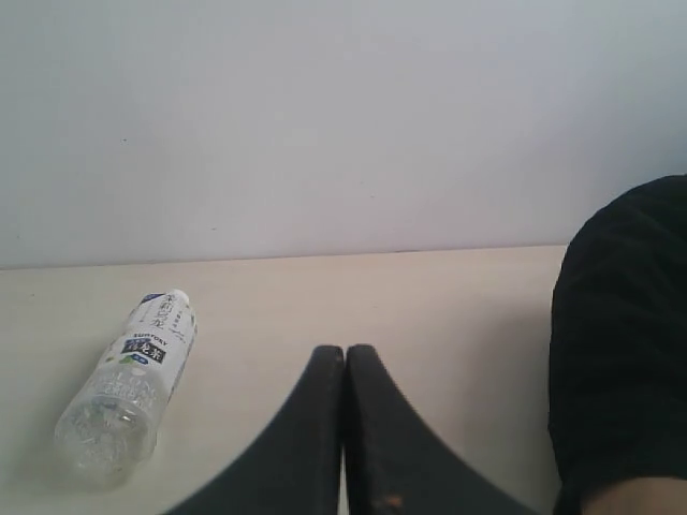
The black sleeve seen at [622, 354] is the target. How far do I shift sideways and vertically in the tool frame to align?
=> right by 16 centimeters, down by 10 centimeters
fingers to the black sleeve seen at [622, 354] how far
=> 25 centimeters
